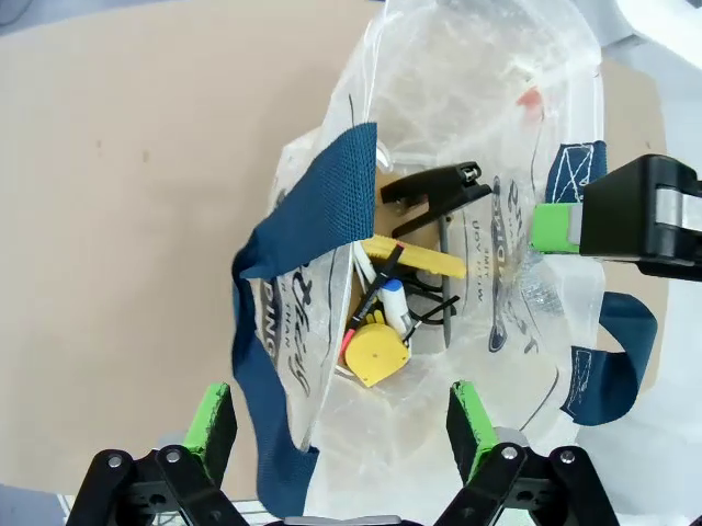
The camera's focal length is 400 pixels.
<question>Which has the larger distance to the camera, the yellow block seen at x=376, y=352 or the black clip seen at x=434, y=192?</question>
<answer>yellow block</answer>
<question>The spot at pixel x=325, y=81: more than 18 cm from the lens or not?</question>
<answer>Yes.</answer>
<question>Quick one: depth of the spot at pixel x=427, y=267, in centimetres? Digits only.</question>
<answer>39.5</answer>
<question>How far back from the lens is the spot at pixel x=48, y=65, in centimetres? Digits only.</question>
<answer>31.3</answer>
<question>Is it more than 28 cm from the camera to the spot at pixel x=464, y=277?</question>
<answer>Yes.</answer>
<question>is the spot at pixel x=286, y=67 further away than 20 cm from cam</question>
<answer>Yes.</answer>
